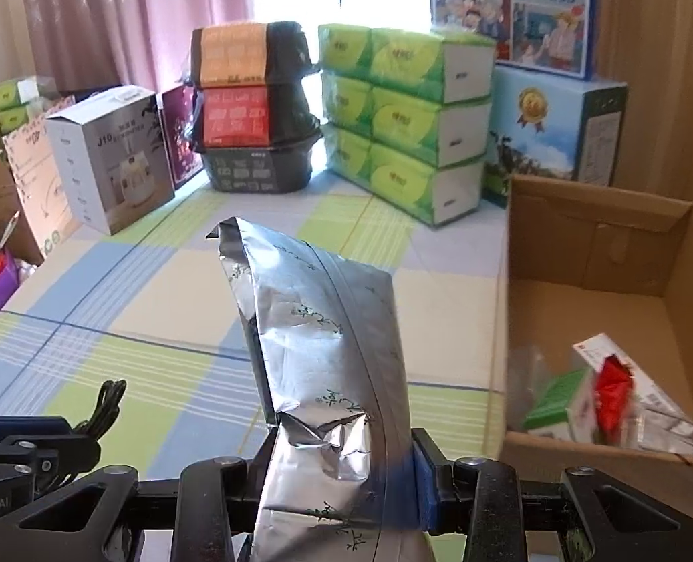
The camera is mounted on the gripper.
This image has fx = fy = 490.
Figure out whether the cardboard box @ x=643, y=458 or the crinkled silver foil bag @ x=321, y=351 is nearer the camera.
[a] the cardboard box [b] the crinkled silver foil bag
b
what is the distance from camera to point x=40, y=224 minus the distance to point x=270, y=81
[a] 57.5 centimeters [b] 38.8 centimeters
a
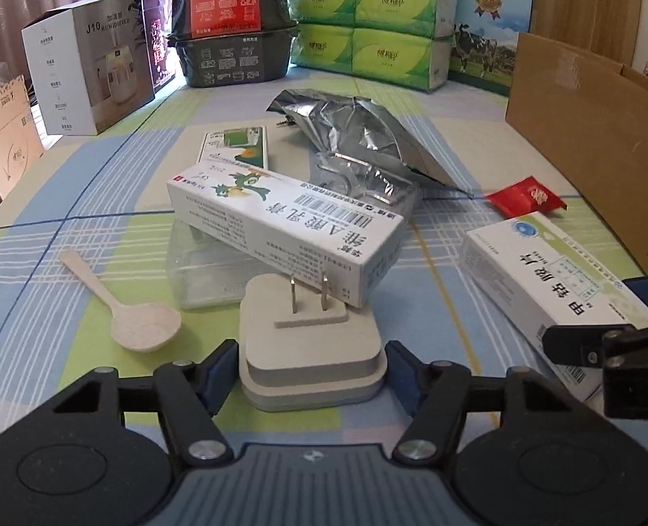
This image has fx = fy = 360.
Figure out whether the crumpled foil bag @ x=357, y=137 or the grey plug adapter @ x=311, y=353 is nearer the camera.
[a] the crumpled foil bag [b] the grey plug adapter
b
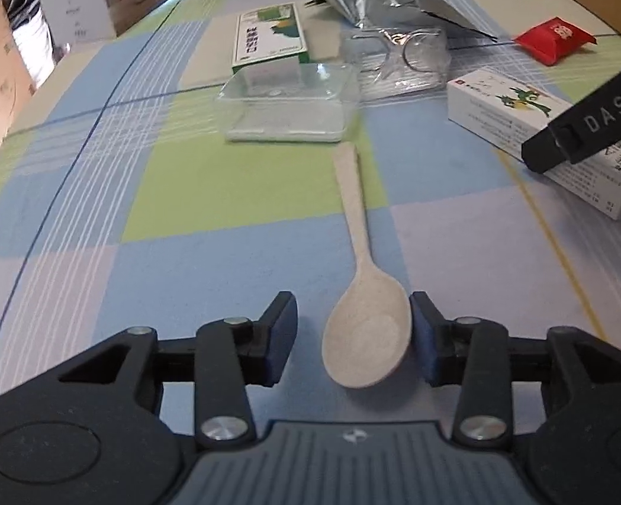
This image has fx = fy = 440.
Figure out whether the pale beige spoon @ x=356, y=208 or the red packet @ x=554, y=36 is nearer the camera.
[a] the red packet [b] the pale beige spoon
b
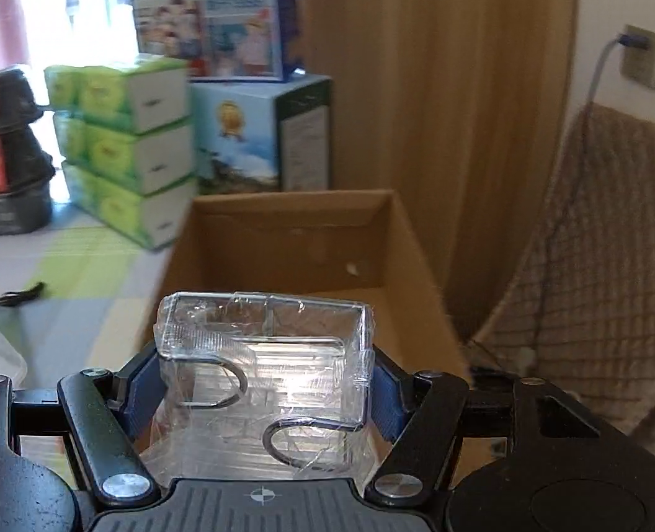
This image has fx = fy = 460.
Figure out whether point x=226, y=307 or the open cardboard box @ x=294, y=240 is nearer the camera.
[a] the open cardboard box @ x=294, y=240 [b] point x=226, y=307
b
